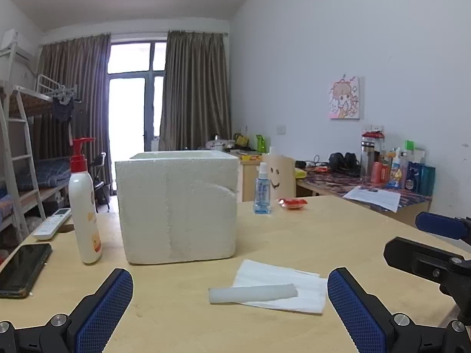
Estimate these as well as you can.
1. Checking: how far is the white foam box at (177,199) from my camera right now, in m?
It's about 0.327 metres away.
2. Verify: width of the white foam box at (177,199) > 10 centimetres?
Yep.
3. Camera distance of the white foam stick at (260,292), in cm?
It's 27.4 centimetres away.
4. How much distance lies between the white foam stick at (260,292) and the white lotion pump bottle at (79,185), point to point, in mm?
Roughly 297 millimetres in a straight line.
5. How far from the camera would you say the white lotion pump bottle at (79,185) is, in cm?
The white lotion pump bottle at (79,185) sits about 30.1 centimetres away.
